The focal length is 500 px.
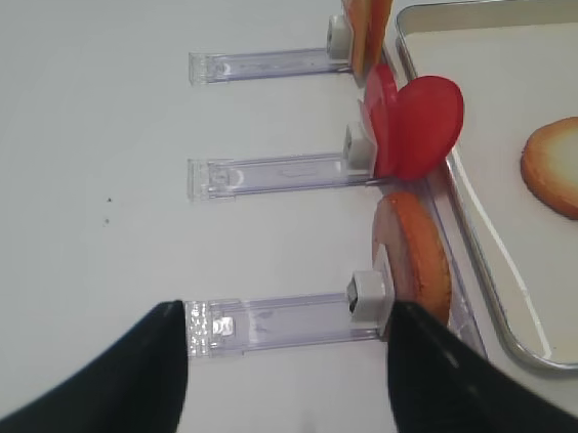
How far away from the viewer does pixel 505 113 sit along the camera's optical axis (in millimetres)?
448

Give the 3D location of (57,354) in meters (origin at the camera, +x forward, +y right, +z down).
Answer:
(0.326, -0.149, 0.089)

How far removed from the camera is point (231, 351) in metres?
0.33

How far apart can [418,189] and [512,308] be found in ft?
0.37

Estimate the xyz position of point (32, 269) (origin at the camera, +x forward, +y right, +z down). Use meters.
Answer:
(0.362, -0.184, 0.038)

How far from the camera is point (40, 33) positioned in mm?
527

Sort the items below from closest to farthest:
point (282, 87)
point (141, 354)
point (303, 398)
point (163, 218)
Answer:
point (141, 354) < point (303, 398) < point (163, 218) < point (282, 87)

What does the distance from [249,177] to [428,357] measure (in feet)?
1.07

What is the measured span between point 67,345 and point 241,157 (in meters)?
0.19

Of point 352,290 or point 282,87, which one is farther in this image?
point 282,87

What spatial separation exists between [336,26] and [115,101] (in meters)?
0.22

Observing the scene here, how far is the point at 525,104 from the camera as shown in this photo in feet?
1.49

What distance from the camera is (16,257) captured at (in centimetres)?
36.8

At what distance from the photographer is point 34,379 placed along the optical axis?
1.042 feet

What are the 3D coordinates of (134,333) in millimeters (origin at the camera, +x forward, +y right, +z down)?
(99, -30, 23)

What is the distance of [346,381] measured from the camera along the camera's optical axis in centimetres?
31.6

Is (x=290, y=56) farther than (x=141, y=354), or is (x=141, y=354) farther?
(x=290, y=56)

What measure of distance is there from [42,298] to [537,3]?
1.724ft

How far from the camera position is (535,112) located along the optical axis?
1.468 ft

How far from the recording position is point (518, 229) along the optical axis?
38.0 cm

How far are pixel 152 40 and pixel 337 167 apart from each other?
254 mm

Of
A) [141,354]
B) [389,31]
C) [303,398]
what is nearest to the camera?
[141,354]

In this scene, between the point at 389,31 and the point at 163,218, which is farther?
the point at 389,31
